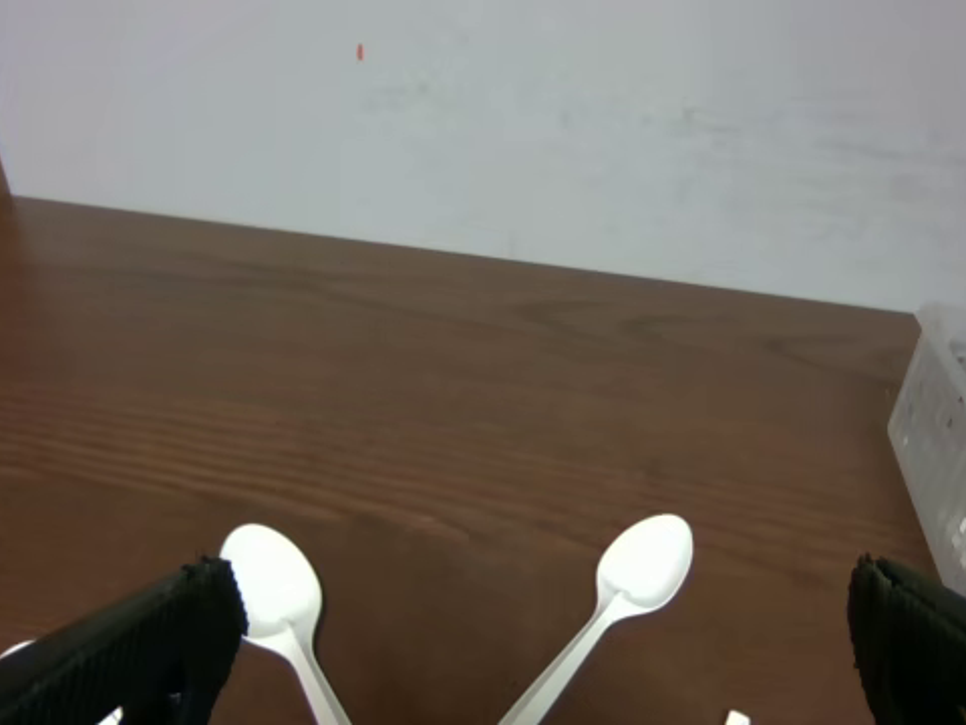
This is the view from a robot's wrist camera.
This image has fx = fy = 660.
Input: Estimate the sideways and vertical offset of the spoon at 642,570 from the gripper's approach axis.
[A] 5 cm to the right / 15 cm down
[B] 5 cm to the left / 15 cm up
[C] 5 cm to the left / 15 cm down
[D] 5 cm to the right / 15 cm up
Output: A
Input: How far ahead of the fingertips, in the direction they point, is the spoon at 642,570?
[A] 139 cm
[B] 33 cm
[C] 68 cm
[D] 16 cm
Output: D
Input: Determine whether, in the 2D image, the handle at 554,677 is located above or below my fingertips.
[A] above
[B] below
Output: B
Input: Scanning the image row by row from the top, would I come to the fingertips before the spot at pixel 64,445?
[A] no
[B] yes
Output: A
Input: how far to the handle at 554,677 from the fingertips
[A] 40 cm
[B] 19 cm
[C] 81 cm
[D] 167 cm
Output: B
